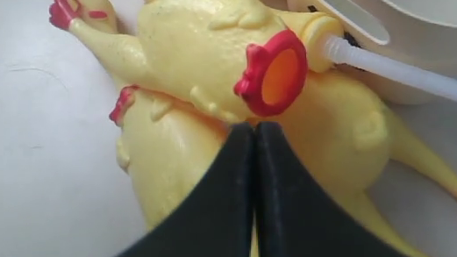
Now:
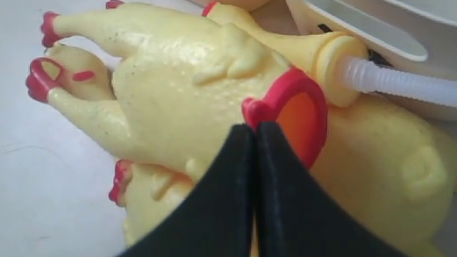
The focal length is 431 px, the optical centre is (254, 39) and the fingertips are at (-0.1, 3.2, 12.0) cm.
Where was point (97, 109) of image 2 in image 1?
[117, 40]
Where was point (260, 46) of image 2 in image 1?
[266, 7]
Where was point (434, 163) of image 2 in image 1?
[379, 124]
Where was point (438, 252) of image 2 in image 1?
[369, 202]
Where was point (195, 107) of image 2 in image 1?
[207, 46]
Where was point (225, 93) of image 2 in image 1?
[234, 38]
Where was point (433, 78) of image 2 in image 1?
[391, 59]
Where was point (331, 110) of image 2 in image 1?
[308, 72]
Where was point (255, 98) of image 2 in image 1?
[257, 44]
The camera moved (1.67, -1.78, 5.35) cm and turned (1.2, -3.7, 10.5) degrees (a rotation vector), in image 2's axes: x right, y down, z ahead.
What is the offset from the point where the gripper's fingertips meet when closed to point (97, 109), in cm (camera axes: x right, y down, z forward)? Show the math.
Same point in image 1: (117, 40)
Lens distortion: small
Without the rotation = (117, 40) rotated by (-1.2, 3.7, -10.5) degrees = (150, 71)
Shift in x = 150 − 97 = 53 px
Pixels from centre = 150 − 254 = -104 px
Depth = (focal length × move right − pixels from centre × move ahead) ÷ shift = (431 × 1.67 − (-104) × 5.35) ÷ 53 = (719.77 − (-556.4)) ÷ 53 = 1276.17 ÷ 53 = 24.1 cm
Right of the camera = (x − centre x) × depth ÷ focal length = (97 − 254) × 24.1 ÷ 431 = -8.8 cm
Down from the camera = (y − centre y) × depth ÷ focal length = (109 − 39) × 24.1 ÷ 431 = 3.9 cm
Offset = (right, down, depth) − fingertips = (-8.8, 3.9, 24.1) − (-0.1, 3.2, 12.0) = (-8.7, 0.7, 12.1) cm
Between the fingers? no
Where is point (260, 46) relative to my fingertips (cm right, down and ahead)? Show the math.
Same point in image 1: (266, 7)
Lens distortion: small
Without the rotation = (266, 7) rotated by (-1.2, 3.7, -10.5) degrees = (289, 12)
Shift in y = 12 − 46 = -34 px
Pixels from centre = 12 − 39 = -27 px
Depth = (focal length × move down − pixels from centre × move ahead) ÷ shift = (431 × (-1.78) − (-27) × 5.35) ÷ (-34) = (-767.18 − (-144.45)) ÷ (-34) = -622.73 ÷ (-34) = 18.3 cm
Right of the camera = (x − centre x) × depth ÷ focal length = (260 − 254) × 18.3 ÷ 431 = 0.3 cm
Down from the camera = (y − centre y) × depth ÷ focal length = (46 − 39) × 18.3 ÷ 431 = 0.3 cm
Offset = (right, down, depth) − fingertips = (0.3, 0.3, 18.3) − (-0.1, 3.2, 12.0) = (0.4, -2.9, 6.3) cm
Between the fingers? no
